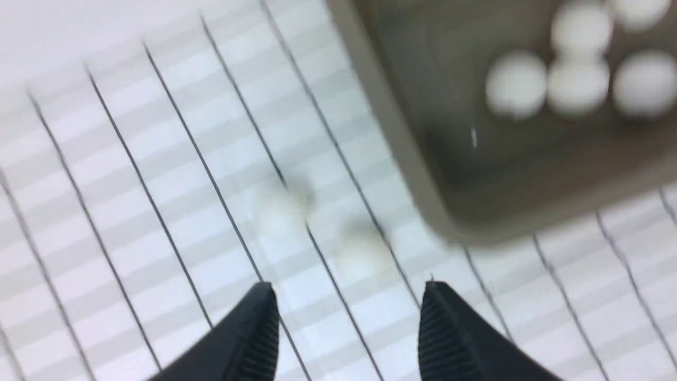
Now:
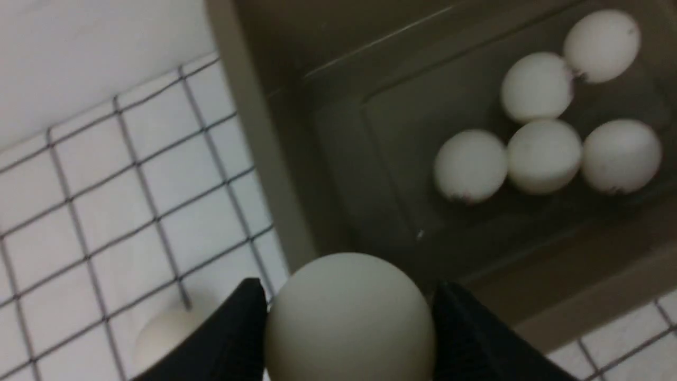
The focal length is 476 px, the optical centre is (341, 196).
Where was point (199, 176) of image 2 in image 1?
[289, 91]
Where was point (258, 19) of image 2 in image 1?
out of view
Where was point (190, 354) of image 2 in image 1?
on the gripper
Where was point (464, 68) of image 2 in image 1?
out of view
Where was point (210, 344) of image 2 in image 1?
on the gripper
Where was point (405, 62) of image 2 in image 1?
out of view
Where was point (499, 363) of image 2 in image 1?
on the gripper
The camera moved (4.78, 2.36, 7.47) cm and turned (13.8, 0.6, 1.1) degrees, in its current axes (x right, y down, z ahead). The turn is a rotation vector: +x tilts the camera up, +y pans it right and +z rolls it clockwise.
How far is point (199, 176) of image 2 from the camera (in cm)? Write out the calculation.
In image 1: (289, 91)
Lens distortion: small
Without the rotation = (289, 91) rotated by (-13.8, -0.6, -1.1) degrees = (284, 208)
Shift in x = 284 − 199 = 85 px
Pixels from centre = 284 − 341 = -57 px
Depth = (focal length × move right − pixels from centre × move ahead) / shift = (476 × 4.78 − (-57) × 7.47) / 85 = (2275.28 − (-425.79)) / 85 = 2701.07 / 85 = 31.8 cm
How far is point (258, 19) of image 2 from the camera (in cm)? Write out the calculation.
In image 1: out of view, so can't triangulate
Estimated depth ≈ 25.8 cm
